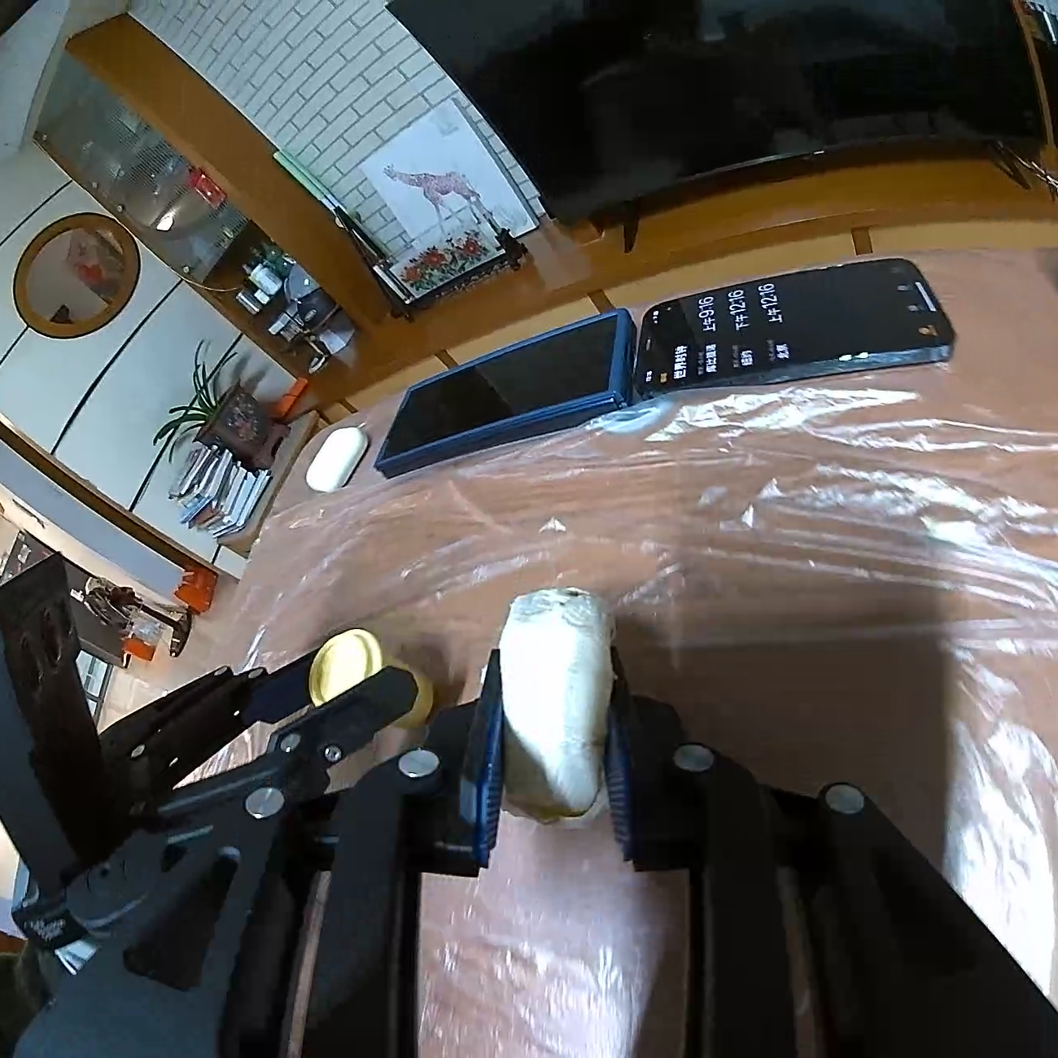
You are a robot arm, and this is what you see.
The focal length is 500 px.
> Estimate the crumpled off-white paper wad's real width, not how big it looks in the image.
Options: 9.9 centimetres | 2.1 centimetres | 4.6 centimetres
2.1 centimetres
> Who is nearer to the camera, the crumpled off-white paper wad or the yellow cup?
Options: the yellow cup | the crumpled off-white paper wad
the crumpled off-white paper wad
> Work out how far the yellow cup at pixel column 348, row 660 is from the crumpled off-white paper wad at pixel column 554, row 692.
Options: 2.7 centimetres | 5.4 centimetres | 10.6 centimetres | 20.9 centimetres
10.6 centimetres
